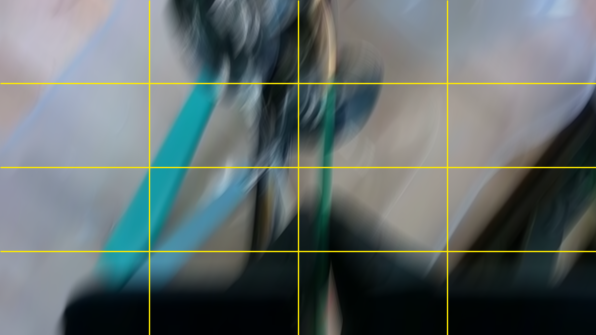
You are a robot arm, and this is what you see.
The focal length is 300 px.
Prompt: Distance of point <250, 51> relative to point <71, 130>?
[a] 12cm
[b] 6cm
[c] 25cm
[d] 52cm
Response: [a] 12cm

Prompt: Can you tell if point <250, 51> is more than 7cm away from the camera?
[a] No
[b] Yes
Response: [b] Yes

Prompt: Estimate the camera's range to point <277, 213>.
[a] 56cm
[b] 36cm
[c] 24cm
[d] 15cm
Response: [d] 15cm

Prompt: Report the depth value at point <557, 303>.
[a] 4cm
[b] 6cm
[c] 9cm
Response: [a] 4cm

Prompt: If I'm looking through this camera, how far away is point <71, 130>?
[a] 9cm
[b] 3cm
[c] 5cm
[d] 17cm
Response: [d] 17cm

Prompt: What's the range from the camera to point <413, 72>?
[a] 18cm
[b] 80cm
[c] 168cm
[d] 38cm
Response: [a] 18cm

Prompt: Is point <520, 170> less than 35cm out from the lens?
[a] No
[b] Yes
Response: [b] Yes

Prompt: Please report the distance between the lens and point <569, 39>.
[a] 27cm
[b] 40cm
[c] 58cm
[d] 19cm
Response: [d] 19cm

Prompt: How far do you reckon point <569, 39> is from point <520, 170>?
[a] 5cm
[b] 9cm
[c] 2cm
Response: [b] 9cm

